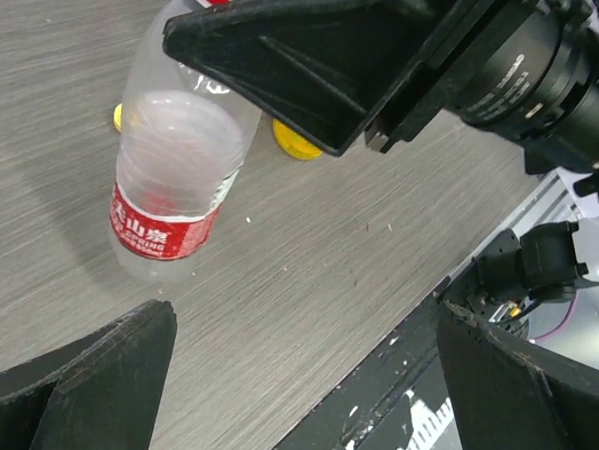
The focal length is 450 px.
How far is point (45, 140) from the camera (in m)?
0.375
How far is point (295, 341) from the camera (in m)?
0.448
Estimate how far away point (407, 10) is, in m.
0.143
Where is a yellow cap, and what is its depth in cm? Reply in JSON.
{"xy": [293, 145], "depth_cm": 48.5}
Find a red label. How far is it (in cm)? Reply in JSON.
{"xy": [150, 237], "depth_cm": 26.0}
